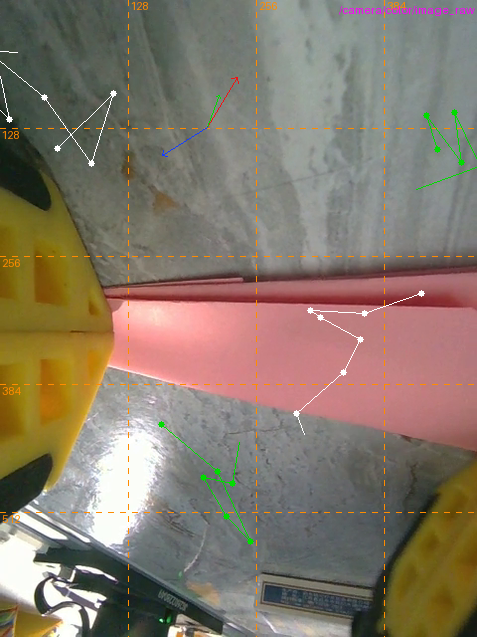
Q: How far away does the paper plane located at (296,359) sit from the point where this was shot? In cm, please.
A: 8.9 cm.
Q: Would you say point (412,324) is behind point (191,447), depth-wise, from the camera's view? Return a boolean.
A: false
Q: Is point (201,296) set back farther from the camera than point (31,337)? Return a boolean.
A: true
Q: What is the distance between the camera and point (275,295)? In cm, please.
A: That's 7.7 cm.
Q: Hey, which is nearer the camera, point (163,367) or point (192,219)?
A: Point (192,219) is nearer.
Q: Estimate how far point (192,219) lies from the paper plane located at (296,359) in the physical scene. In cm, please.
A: Best guess: 4.0 cm.
